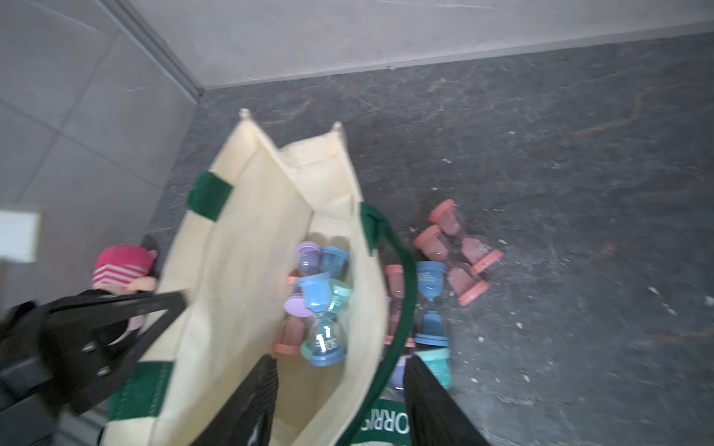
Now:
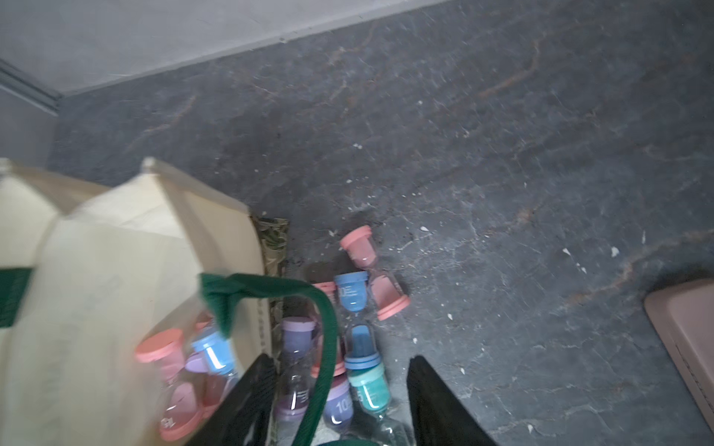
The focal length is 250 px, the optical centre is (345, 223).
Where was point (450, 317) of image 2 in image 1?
[519, 325]
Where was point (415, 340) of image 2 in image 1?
[481, 339]
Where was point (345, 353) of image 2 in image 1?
[416, 332]
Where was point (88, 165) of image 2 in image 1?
[216, 141]
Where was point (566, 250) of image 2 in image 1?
[653, 288]
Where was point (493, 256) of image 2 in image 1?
[571, 279]
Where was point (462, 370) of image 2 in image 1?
[526, 378]
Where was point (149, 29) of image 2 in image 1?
[288, 46]
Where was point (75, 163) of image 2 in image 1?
[206, 138]
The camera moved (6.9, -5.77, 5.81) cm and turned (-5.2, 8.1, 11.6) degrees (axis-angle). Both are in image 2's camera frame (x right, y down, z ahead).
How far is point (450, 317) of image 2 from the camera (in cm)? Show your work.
In image 1: (519, 325)
Lens distortion: small
Corrected for the turn = (519, 325) rotated by (5.2, -8.1, -11.6) degrees = (480, 263)
Disparity in y = 263 - 317 = -54 px
Pixels from centre = 263 - 223 = 40 px
Depth = (focal length * move down - pixels from centre * move ahead) / disparity = (250 * (-5.77) - 40 * 5.81) / (-54) = (-1442.5 - 232.4) / (-54) = -1674.9 / (-54) = 31.0 cm
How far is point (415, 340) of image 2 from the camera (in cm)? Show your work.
In image 1: (481, 339)
Lens distortion: small, but non-square pixels can throw off triangulation
Estimated depth: about 31.3 cm
